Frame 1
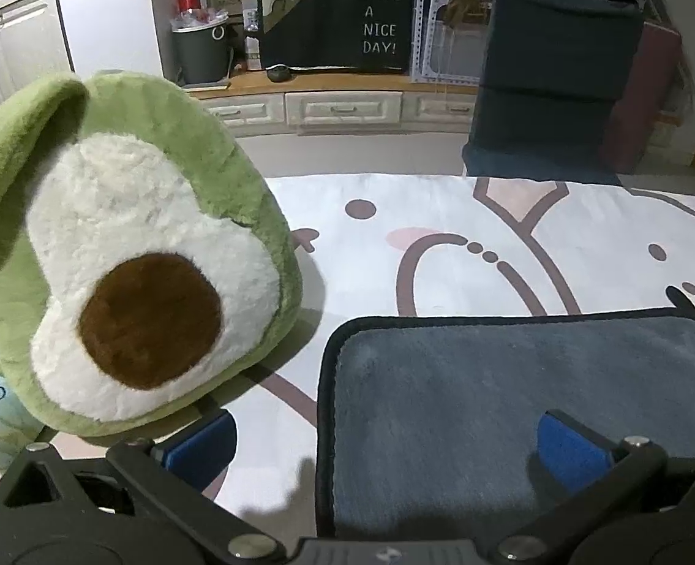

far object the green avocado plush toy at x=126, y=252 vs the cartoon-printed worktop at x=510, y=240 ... The cartoon-printed worktop.
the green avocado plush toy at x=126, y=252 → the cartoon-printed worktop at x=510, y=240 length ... 0.271 meters.
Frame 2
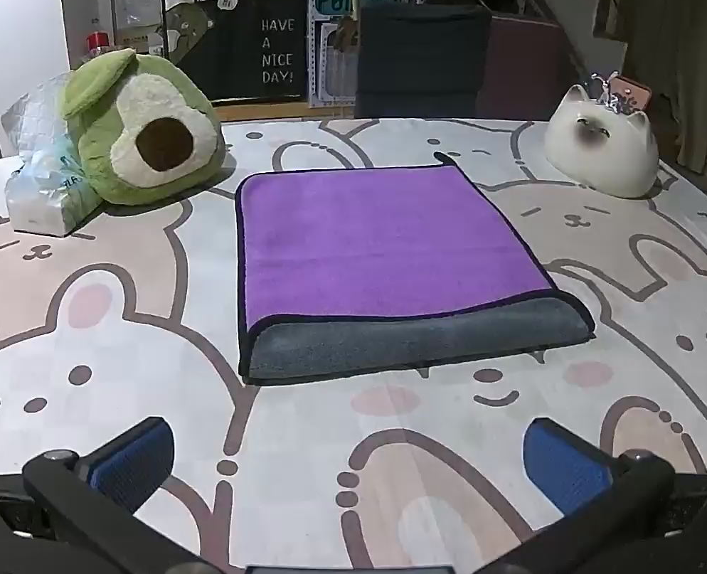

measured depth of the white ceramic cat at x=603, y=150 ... 0.639 meters.
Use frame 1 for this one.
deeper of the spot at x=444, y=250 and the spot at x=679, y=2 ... The spot at x=679, y=2.
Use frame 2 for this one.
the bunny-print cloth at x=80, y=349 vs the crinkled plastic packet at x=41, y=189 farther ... The crinkled plastic packet.
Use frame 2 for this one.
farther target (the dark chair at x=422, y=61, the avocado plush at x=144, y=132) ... The dark chair.
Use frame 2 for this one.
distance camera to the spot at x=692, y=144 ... 2.621 meters.
